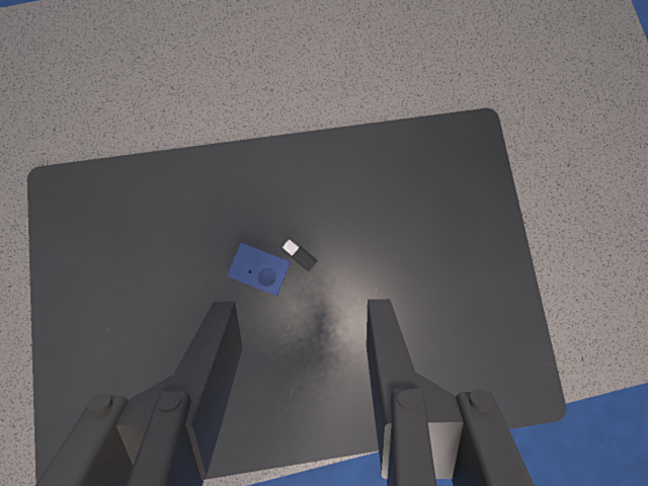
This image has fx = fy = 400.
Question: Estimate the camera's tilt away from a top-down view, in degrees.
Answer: 9°.

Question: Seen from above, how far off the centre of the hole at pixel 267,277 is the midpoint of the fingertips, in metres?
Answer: 0.065 metres.

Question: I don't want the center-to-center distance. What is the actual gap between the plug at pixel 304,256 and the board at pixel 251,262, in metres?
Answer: 0.004 metres.

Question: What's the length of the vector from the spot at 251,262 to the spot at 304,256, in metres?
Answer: 0.061 metres.

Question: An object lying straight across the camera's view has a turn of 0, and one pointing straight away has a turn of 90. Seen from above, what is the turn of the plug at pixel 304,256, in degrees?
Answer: 39°.

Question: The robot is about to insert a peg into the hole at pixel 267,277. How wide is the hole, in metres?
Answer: 0.021 metres.

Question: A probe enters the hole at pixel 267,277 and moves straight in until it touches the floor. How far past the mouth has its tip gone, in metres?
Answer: 0.006 metres.

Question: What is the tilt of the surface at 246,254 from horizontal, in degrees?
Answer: 0°.

